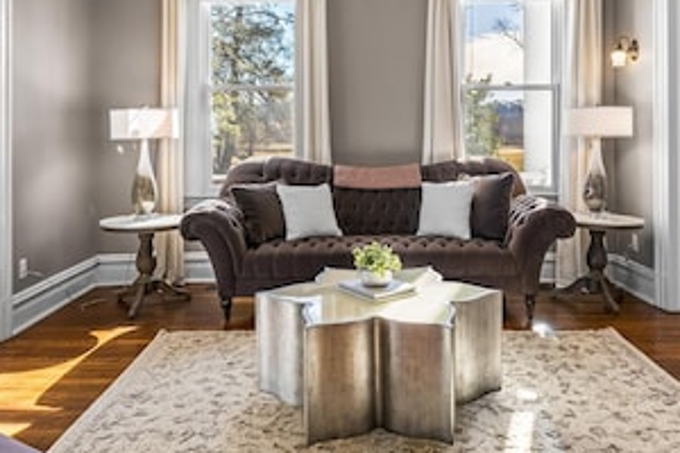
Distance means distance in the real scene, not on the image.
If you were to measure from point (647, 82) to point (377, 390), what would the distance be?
3291 mm

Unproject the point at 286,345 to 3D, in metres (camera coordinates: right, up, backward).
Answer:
(-0.22, -0.49, -3.13)

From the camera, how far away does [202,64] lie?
567 cm

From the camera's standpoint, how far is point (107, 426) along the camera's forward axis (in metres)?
3.00

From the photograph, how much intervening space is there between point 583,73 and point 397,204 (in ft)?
5.93

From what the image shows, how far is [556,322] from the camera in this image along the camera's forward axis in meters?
4.55

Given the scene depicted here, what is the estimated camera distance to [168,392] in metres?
3.37

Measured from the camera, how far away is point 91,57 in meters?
5.57

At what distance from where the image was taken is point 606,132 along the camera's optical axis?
193 inches

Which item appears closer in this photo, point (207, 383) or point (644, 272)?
point (207, 383)

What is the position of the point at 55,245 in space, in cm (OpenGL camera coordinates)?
(-196, -11, -504)

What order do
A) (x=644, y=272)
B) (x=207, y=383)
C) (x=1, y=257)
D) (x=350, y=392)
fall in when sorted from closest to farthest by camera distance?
(x=350, y=392), (x=207, y=383), (x=1, y=257), (x=644, y=272)

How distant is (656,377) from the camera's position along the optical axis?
11.5 feet

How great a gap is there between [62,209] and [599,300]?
3.85 metres

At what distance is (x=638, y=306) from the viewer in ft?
16.2

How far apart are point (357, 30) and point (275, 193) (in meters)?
1.55

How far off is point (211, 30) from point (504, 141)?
255 centimetres

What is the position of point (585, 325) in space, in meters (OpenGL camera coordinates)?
(1.52, -0.59, -4.50)

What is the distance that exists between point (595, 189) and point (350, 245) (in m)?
1.82

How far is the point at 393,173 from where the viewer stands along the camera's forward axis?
5.18 m

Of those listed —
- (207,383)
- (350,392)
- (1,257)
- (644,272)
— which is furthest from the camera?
(644,272)

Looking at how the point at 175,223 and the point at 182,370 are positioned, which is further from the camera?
the point at 175,223

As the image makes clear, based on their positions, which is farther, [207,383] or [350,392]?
[207,383]
